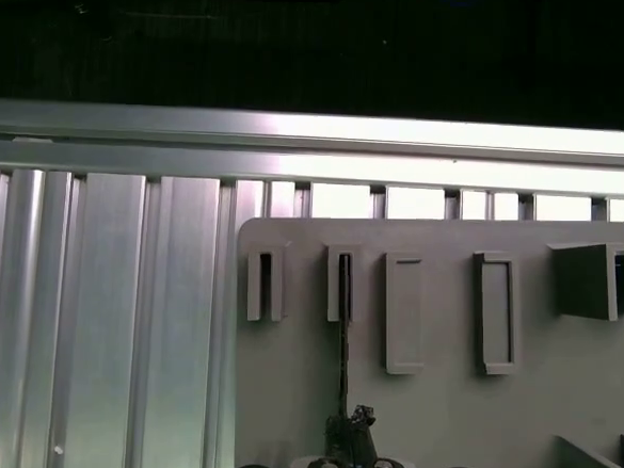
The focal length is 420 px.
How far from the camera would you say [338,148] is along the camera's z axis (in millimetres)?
227

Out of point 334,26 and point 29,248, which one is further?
point 334,26

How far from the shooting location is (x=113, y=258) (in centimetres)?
21.8

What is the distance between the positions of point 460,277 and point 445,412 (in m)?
0.07

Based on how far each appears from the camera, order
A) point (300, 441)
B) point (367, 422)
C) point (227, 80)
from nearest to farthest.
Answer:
point (367, 422), point (300, 441), point (227, 80)

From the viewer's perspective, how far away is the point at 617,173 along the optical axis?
0.748 ft

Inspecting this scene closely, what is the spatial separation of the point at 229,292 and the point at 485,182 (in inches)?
5.78

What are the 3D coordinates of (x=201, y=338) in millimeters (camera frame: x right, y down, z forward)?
(-57, 54, 215)

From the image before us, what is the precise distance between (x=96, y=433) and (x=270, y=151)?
0.17m

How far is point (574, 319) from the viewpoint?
21.4 centimetres

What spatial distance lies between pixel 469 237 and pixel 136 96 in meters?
1.02

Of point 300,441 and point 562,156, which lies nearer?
point 300,441

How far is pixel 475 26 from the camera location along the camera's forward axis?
42.03 inches

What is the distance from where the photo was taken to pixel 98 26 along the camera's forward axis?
104.5 cm

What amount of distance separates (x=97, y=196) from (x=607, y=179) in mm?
272

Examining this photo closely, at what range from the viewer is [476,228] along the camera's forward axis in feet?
0.71

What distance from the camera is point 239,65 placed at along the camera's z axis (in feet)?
3.42

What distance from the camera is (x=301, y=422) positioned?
208mm

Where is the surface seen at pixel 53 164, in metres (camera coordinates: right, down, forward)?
(-0.136, -0.036, 0.221)

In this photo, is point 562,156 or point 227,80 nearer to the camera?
point 562,156

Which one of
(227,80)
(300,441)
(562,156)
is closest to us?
(300,441)

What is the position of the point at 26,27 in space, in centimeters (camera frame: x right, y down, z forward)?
(-70.2, -50.8, 104.2)

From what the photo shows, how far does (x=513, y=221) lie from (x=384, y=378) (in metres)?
0.10
